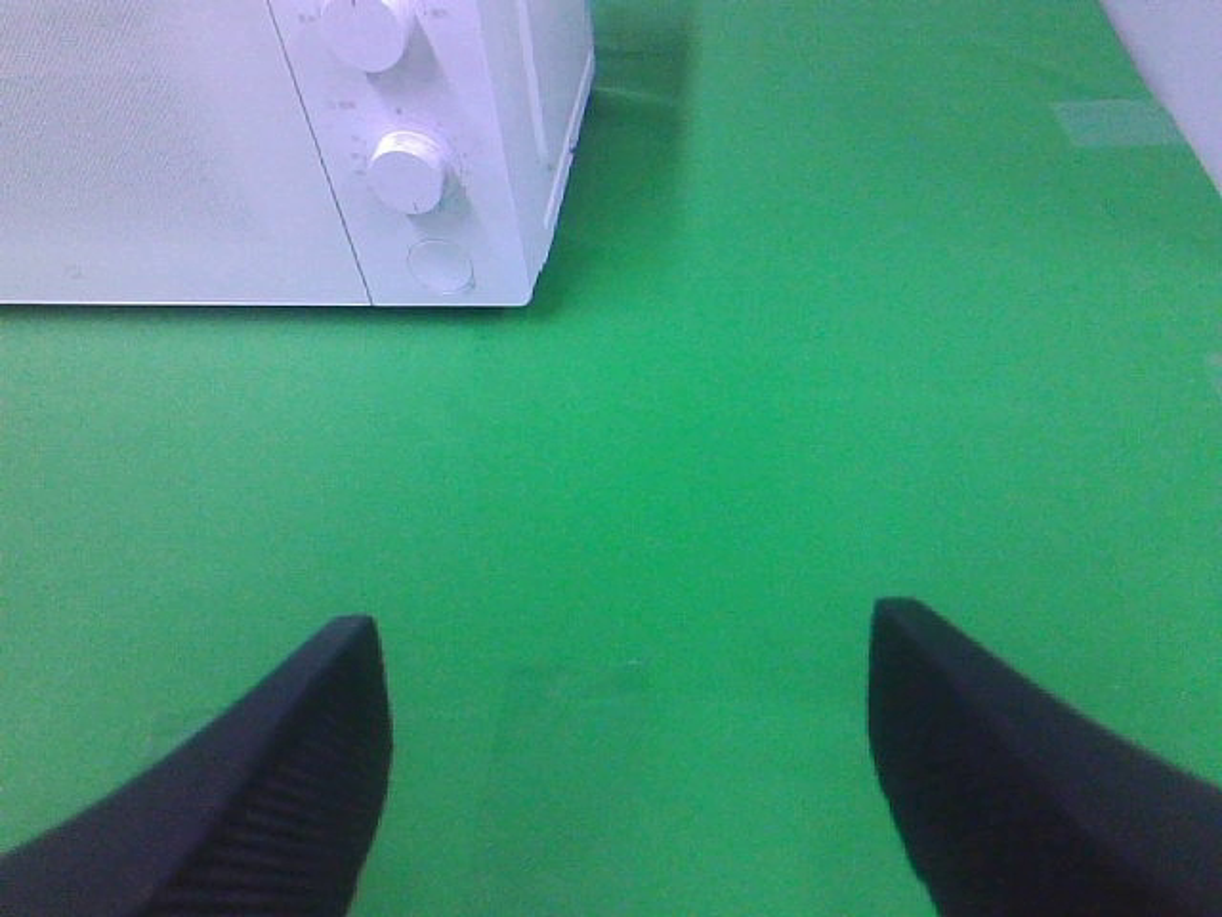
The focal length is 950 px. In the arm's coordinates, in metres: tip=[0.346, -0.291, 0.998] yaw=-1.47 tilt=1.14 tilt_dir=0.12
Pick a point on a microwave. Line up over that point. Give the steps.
Microwave: at (218, 151)
Going straight down, the gripper lands: below the image
Gap right in the image ≈ -0.192 m
Gap up in the image ≈ 0.370 m
Image right, in the arm's axes = (cos(yaw), sin(yaw)) = (cos(-1.47), sin(-1.47)) = (0.101, -0.995)
Image up, in the arm's axes = (-sin(yaw), cos(yaw)) = (0.995, 0.101)
Move = gap right × image right + gap up × image up = -0.192 × (0.101, -0.995) + 0.370 × (0.995, 0.101) = (0.349, 0.228) m
Goal = tip + move = (0.346, -0.291) + (0.349, 0.228) = (0.695, -0.063) m
Distance to move = √(0.349² + 0.228²) = 0.417 m
Lined up before the move (within 0.02 m)? 0.417 ≥ 0.02, so no
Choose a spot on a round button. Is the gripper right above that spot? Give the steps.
Round button: at (367, 33)
Going straight down, the gripper lands: below the image
Gap right in the image ≈ -0.100 m
Gap up in the image ≈ 0.340 m
Image right, in the arm's axes = (cos(yaw), sin(yaw)) = (cos(-1.47), sin(-1.47)) = (0.101, -0.995)
Image up, in the arm's axes = (-sin(yaw), cos(yaw)) = (0.995, 0.101)
Move = gap right × image right + gap up × image up = -0.100 × (0.101, -0.995) + 0.340 × (0.995, 0.101) = (0.328, 0.134) m
Goal = tip + move = (0.346, -0.291) + (0.328, 0.134) = (0.674, -0.157) m
Distance to move = √(0.328² + 0.134²) = 0.354 m
Lined up (within 0.02 m)? 0.354 ≥ 0.02, so no
